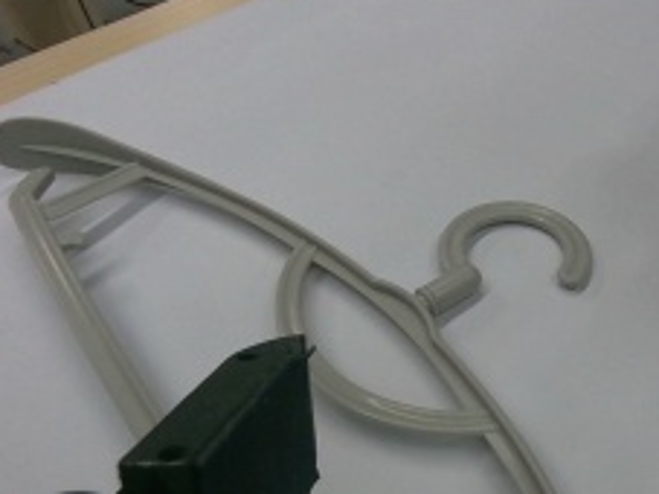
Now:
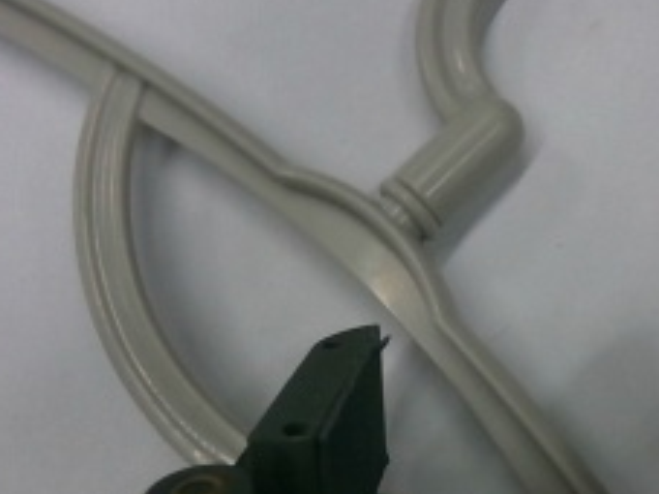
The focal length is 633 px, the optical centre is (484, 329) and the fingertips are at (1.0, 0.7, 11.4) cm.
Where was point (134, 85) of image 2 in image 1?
[314, 247]
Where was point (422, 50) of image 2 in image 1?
[441, 249]
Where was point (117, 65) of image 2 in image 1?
[307, 239]
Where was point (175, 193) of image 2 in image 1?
[320, 296]
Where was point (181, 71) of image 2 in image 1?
[332, 248]
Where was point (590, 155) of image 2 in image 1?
[512, 295]
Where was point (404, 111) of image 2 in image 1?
[428, 271]
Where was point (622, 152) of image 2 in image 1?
[526, 295]
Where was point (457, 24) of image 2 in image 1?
[458, 240]
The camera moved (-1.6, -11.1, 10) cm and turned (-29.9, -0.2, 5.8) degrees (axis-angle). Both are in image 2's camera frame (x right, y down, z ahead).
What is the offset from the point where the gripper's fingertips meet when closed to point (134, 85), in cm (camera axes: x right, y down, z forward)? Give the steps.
Match in image 1: (314, 247)
Lens distortion: small
With the camera's turn undone = (314, 247) rotated by (29.9, 0.2, -5.8) degrees = (248, -127)
Shift in y = -127 - 85 = -212 px
Pixels from centre = -127 - 329 = -456 px
Depth = (focal length * move down - pixels from centre * move ahead) / shift = (633 * (-11.1) - (-456) * 10) / (-212) = (-7026.3 - (-4560)) / (-212) = -2466.3 / (-212) = 11.6 cm
Right of the camera = (x - centre x) * depth / focal length = (134 - 484) * 11.6 / 633 = -6.4 cm
Down from the camera = (y - centre y) * depth / focal length = (85 - 329) * 11.6 / 633 = -4.5 cm
From the fingertips = (right, down, depth) - fingertips = (-6.4, -4.5, 11.6) - (1.0, 0.7, 11.4) = (-7.4, -5.2, 0.2) cm
Is that point where the fingertips would close? no
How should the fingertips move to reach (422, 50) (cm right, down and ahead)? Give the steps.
Match in image 1: (441, 249)
Lens distortion: small
With the camera's turn undone = (441, 249) rotated by (29.9, 0.2, -5.8) degrees = (404, -142)
Shift in y = -142 - 50 = -192 px
Pixels from centre = -142 - 329 = -471 px
Depth = (focal length * move down - pixels from centre * move ahead) / shift = (633 * (-11.1) - (-471) * 10) / (-192) = (-7026.3 - (-4710)) / (-192) = -2316.3 / (-192) = 12.1 cm
Right of the camera = (x - centre x) * depth / focal length = (422 - 484) * 12.1 / 633 = -1.2 cm
Down from the camera = (y - centre y) * depth / focal length = (50 - 329) * 12.1 / 633 = -5.3 cm
From the fingertips = (right, down, depth) - fingertips = (-1.2, -5.3, 12.1) - (1.0, 0.7, 11.4) = (-2.2, -6.0, 0.7) cm
Is that point where the fingertips would close? no
